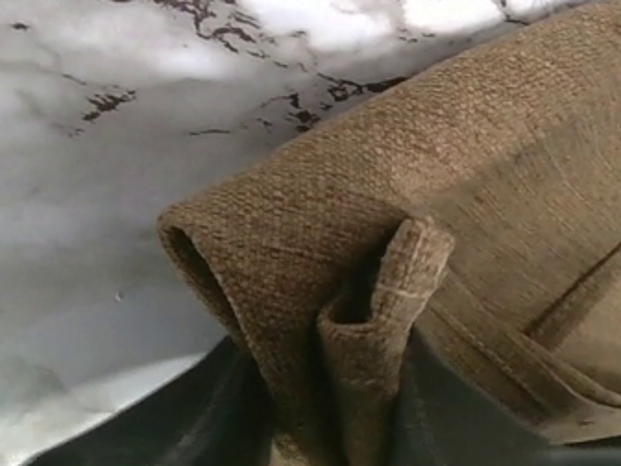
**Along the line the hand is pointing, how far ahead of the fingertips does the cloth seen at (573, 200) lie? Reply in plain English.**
4.2 cm forward.

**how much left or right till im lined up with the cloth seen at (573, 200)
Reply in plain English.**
For the cloth seen at (573, 200): 6.0 cm right.

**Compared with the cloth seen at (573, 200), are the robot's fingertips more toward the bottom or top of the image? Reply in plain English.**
The robot's fingertips are nearer the bottom of the image than the cloth seen at (573, 200).

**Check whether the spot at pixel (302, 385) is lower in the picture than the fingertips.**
Yes.

